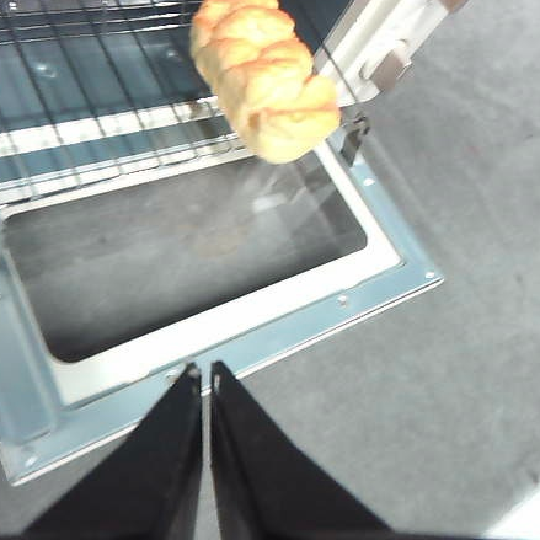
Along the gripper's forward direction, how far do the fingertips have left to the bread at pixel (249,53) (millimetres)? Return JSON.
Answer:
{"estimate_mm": 211}
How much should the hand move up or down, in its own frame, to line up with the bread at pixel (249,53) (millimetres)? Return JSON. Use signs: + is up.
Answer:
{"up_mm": 63}
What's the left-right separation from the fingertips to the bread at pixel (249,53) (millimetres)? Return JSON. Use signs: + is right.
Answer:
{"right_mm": 23}
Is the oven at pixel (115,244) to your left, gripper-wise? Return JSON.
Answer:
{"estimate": true}
